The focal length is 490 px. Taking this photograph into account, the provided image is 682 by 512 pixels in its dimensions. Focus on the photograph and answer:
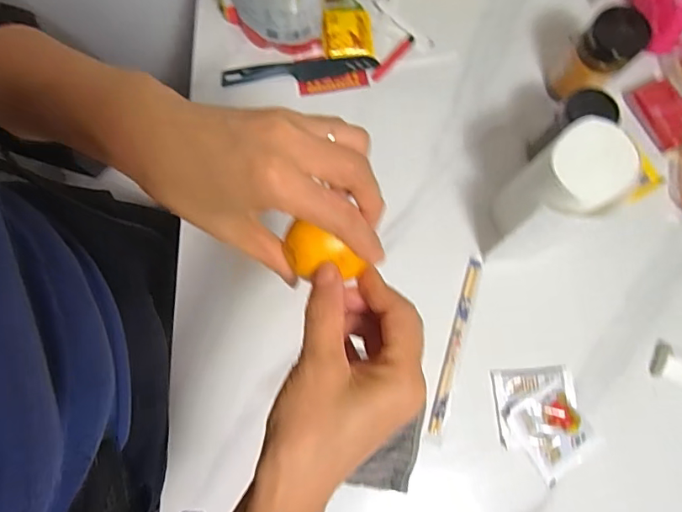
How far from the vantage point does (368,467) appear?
1.669 ft

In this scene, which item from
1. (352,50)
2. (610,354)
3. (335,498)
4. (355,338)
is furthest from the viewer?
(352,50)

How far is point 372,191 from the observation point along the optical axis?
0.26m

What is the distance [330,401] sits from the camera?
225 mm

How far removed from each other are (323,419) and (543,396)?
15.48 inches

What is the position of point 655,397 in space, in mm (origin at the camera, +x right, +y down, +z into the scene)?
(346, 156, 547)

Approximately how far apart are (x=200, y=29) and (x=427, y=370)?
20.24 inches

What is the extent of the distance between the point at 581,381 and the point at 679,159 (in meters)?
0.31

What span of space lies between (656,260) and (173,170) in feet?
1.90

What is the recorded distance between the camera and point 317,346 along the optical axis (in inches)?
9.29

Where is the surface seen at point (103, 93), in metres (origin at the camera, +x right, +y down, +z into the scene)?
(-0.119, -0.081, 0.241)

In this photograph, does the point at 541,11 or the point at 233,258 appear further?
the point at 541,11

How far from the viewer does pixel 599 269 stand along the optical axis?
580 mm

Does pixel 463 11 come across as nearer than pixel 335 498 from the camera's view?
No

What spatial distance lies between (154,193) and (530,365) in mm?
463

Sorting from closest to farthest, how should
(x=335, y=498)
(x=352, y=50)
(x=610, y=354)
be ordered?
(x=335, y=498) < (x=610, y=354) < (x=352, y=50)

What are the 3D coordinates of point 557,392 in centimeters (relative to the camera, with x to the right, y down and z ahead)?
(23.6, 14.8, 54.0)

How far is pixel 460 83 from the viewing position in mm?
629

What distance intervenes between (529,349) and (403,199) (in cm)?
22.5

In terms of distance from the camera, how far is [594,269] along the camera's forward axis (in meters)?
0.58

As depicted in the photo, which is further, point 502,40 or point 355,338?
point 502,40

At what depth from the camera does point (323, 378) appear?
0.751 ft

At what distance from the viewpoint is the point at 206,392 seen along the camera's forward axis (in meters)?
0.52
